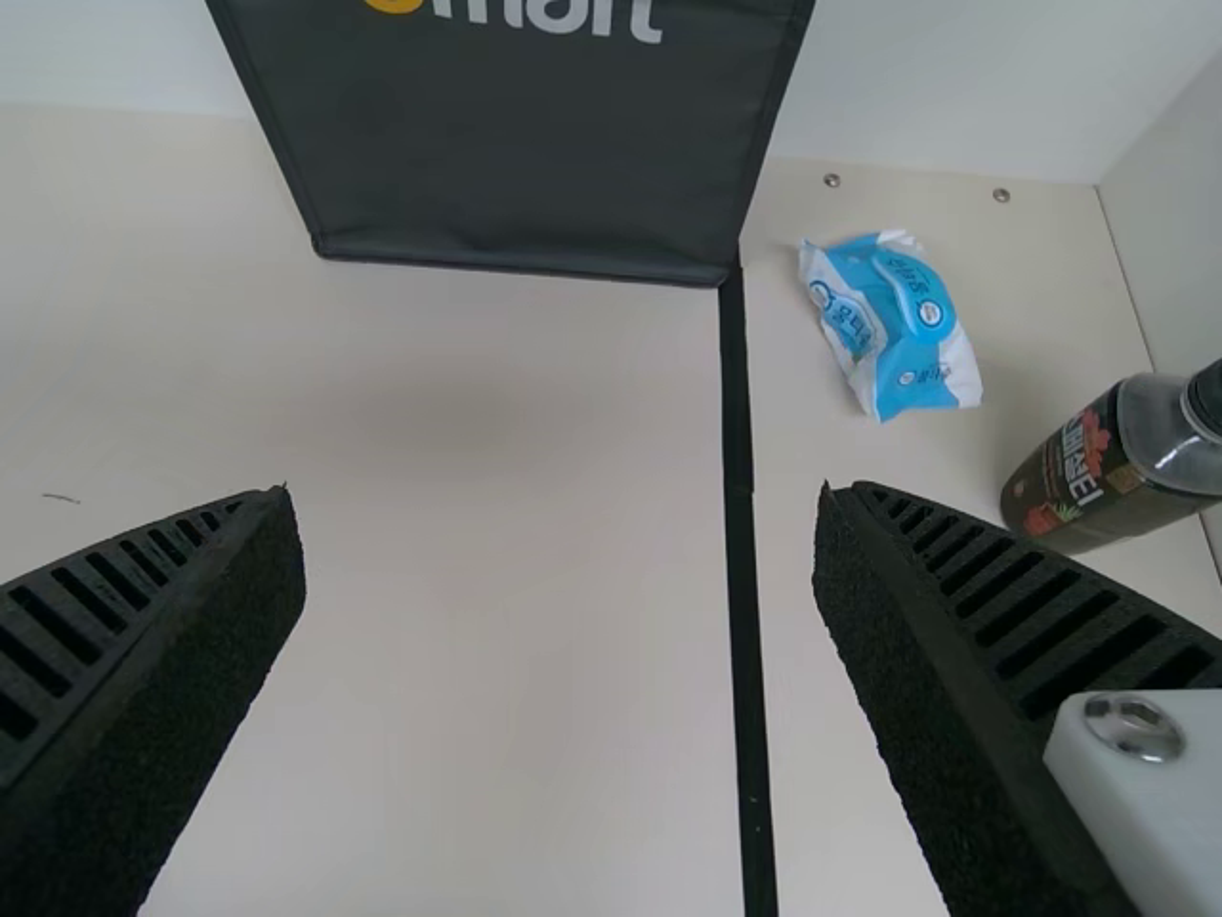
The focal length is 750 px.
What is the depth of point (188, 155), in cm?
55.2
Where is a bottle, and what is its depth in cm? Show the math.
Position in the image: (1098, 476)
Endpoints: (1099, 396), (1139, 536)
Apparent size = √((1139 - 1099)² + (536 - 396)²) = 146 px
True size ≈ 8.1 cm
Depth = focal length · true size / apparent size = 750 · 8.1 / 146 = 41.6 cm
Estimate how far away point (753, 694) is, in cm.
42.0
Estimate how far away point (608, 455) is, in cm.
47.5
